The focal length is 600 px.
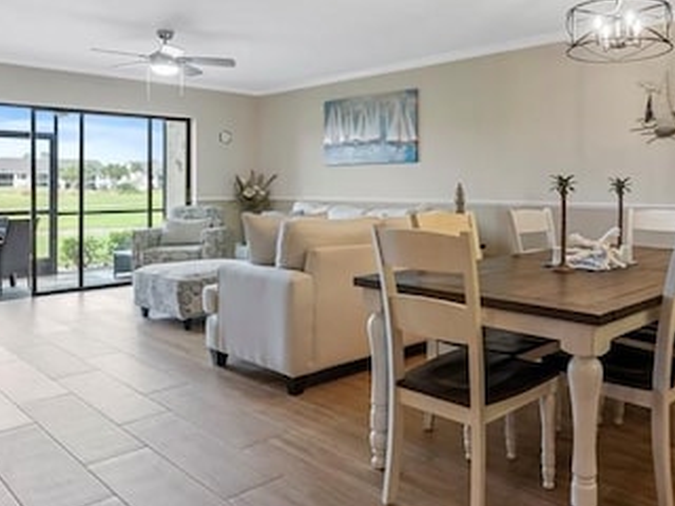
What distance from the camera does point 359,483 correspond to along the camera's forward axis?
2433 millimetres

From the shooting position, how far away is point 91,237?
23.6ft

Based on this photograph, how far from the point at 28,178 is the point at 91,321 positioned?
2.29 meters

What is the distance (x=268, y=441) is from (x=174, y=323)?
8.70 ft

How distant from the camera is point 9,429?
3210mm

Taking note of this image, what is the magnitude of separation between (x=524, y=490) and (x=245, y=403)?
1572 mm

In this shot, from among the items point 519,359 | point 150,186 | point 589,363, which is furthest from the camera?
point 150,186

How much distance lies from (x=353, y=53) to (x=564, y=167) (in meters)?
2.35

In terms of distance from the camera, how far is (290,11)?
4303mm

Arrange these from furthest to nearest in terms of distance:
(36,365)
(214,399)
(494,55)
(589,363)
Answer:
(494,55), (36,365), (214,399), (589,363)

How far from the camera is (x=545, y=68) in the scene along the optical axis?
466 cm

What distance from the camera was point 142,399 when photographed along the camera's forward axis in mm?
3502

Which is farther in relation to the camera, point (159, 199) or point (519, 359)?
point (159, 199)

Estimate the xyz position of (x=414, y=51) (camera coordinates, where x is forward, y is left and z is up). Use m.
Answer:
(5.47, -0.74, 1.93)

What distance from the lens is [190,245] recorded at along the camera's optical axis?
6619 mm

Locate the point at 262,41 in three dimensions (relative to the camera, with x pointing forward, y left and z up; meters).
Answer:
(5.25, 0.64, 1.88)

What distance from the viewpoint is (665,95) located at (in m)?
3.88

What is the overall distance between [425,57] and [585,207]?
7.37 feet

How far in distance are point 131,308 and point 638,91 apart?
4.73 meters

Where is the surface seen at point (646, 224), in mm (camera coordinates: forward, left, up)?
(3198, -1780, 158)

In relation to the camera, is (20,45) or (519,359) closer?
(519,359)

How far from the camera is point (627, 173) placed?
13.7 ft
